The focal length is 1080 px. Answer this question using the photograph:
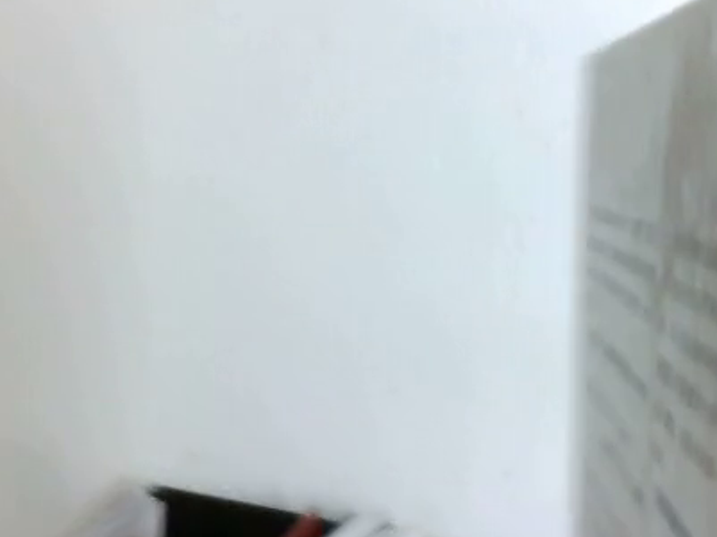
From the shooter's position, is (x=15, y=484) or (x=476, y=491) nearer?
(x=476, y=491)

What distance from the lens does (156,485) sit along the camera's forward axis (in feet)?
1.768

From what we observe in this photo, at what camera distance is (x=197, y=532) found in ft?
1.736

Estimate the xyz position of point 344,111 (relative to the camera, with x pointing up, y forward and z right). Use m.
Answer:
(0.064, 0.443, -0.006)

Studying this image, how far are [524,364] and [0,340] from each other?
0.865 ft

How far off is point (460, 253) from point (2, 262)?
0.747ft

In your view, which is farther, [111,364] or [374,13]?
[111,364]

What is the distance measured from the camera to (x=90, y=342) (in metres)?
0.524

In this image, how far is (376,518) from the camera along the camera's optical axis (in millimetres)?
496

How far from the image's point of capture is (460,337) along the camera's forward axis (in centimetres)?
45.5

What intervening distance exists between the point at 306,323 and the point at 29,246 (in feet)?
0.465

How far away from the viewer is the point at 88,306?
1.699ft

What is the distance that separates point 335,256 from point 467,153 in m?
0.076

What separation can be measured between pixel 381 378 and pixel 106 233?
0.474 ft

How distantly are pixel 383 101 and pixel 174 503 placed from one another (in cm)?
23.2

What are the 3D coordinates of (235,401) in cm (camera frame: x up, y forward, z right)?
(-6.3, 50.7, -5.8)

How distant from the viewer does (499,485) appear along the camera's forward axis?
0.467 meters

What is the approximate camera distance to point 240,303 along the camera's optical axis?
1.607 ft

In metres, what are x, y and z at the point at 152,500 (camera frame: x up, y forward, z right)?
(-0.116, 0.534, -0.102)

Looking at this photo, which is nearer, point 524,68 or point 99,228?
point 524,68

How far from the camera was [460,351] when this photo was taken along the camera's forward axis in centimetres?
45.7
